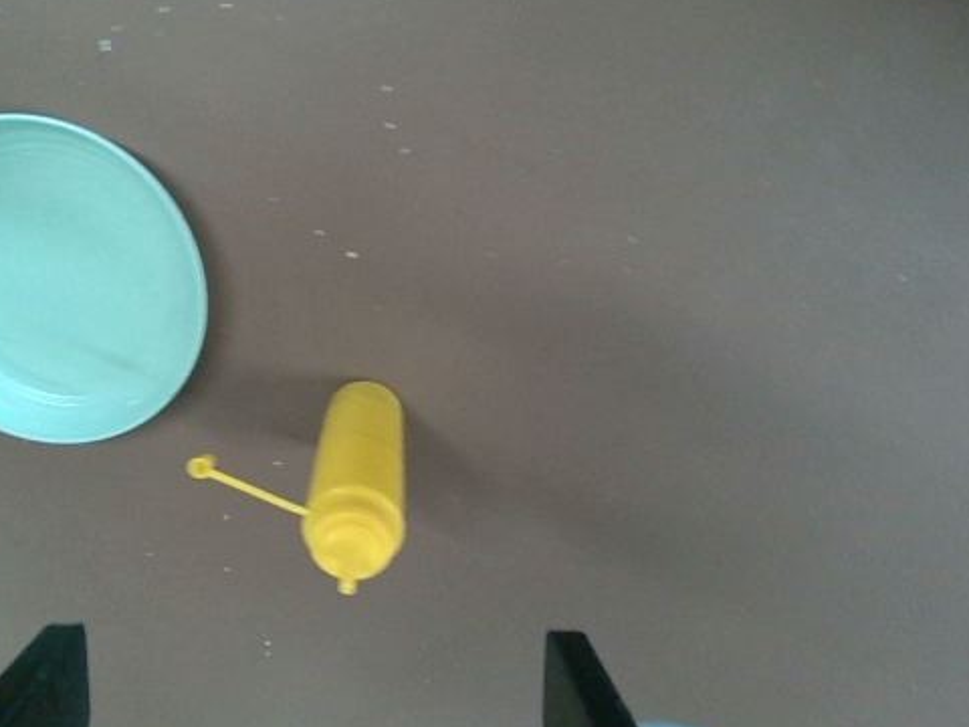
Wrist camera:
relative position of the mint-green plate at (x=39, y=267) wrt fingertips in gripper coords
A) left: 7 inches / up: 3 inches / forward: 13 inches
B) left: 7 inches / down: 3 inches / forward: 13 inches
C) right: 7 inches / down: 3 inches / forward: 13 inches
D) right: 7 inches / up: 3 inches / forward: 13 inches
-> A
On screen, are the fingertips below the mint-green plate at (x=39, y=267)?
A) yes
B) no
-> A
